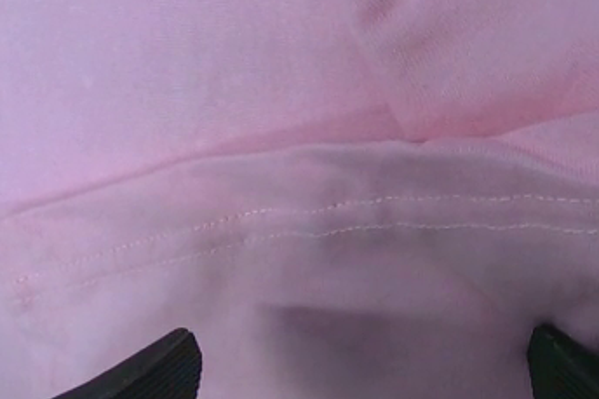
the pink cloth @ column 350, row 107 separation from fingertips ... 5.2 cm.
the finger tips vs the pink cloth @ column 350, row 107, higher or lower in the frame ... Lower.
